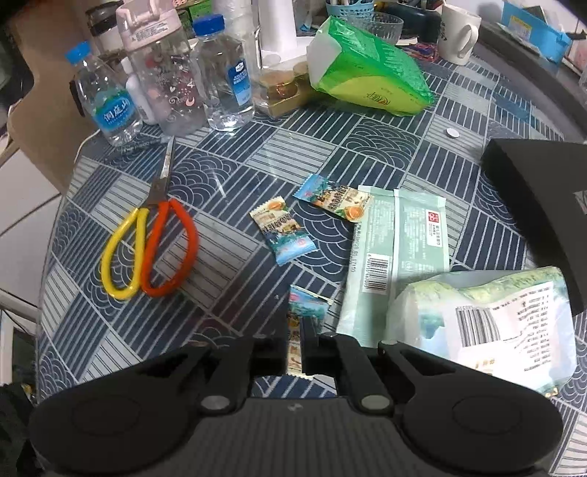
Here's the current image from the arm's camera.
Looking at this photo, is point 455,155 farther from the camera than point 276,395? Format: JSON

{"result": true}

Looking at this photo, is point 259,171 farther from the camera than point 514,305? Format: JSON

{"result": true}

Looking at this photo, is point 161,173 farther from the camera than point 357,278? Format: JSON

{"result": true}

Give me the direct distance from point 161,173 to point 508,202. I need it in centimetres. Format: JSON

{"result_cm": 38.7}

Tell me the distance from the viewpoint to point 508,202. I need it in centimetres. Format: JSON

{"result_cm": 22.2}

